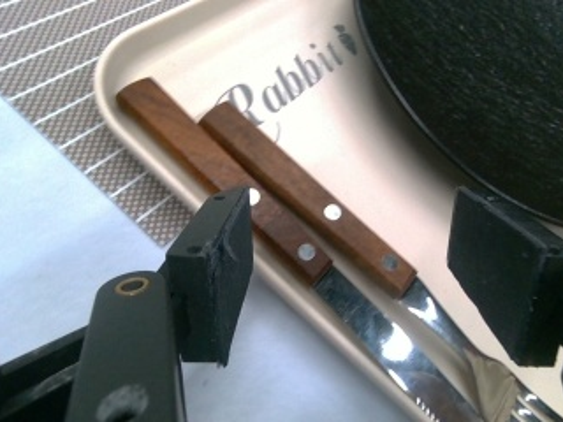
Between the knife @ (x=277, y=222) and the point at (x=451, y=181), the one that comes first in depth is the knife @ (x=277, y=222).
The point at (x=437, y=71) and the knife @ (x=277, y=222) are 12 cm apart.
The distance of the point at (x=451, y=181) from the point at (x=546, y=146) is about 6 cm.
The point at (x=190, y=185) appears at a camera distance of 14 cm.
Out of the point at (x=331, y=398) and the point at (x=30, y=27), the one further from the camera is the point at (x=30, y=27).
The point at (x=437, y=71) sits 19 cm from the camera.
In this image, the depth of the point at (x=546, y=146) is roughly 19 cm.
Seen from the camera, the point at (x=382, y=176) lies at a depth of 17 cm.
